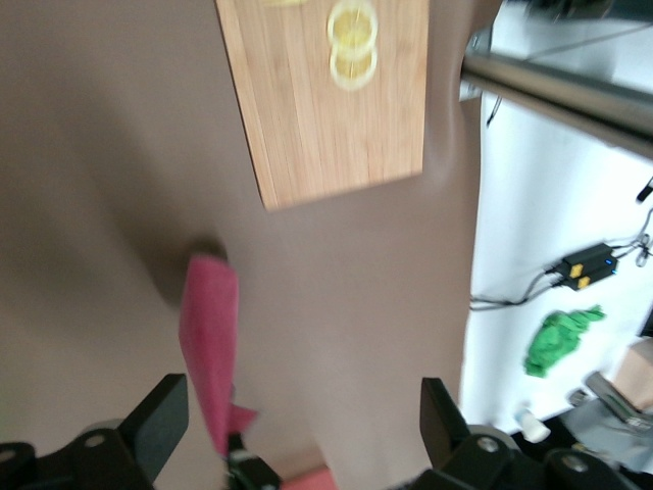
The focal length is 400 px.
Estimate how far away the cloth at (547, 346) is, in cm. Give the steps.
Physical size ≈ 21.1 cm
Endpoints: (525, 369), (583, 311)
Size in the image = √((583 - 525)² + (369 - 311)²) = 82 px
Distance = focal length × physical size / size in the image = 400 × 21.1 / 82 = 102.9 cm
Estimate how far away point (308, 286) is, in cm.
66.2
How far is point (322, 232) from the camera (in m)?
0.610
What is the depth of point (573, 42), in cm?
56.0
